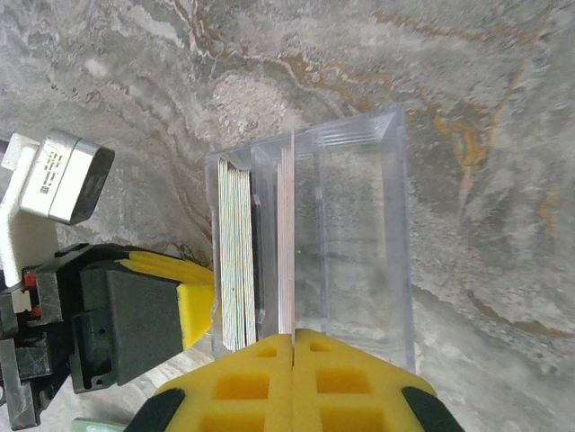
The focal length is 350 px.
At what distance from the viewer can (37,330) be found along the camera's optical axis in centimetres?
15.2

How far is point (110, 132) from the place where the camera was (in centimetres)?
28.3

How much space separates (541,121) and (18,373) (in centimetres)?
24.3

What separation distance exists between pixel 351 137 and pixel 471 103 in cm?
5.7

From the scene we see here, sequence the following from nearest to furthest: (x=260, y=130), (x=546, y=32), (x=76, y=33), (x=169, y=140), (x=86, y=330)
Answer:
(x=546, y=32) < (x=86, y=330) < (x=260, y=130) < (x=169, y=140) < (x=76, y=33)

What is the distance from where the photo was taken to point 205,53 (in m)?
0.235

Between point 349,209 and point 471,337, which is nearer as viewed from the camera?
point 471,337

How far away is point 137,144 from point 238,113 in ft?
0.319

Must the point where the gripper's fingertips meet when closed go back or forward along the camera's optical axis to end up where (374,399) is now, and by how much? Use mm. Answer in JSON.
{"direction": "back", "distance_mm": 33}

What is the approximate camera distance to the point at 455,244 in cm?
16.2

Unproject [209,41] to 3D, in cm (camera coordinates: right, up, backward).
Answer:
(-5.3, 11.7, -23.3)

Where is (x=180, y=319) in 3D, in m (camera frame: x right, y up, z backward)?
(-0.055, -0.052, -0.177)

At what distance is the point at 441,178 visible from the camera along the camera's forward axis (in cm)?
16.4

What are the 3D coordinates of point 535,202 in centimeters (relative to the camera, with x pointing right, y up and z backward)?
(10.4, 0.6, -14.7)

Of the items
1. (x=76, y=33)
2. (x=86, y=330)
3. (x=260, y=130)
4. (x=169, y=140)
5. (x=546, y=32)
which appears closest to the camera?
(x=546, y=32)

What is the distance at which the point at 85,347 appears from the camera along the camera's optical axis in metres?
0.174

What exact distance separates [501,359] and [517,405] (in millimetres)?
20

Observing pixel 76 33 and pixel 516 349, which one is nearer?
pixel 516 349

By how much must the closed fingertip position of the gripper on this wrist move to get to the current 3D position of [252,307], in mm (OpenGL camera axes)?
(-16, -1, -47)

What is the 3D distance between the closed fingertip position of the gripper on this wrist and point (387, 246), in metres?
0.098

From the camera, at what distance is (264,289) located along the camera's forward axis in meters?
0.144

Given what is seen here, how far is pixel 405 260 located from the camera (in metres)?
0.172

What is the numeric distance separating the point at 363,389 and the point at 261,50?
20.0 cm

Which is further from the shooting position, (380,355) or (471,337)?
(380,355)

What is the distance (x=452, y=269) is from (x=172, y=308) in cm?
13.6

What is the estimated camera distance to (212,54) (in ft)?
0.761

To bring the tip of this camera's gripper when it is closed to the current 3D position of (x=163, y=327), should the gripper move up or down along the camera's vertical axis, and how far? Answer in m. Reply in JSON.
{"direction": "down", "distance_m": 0.020}
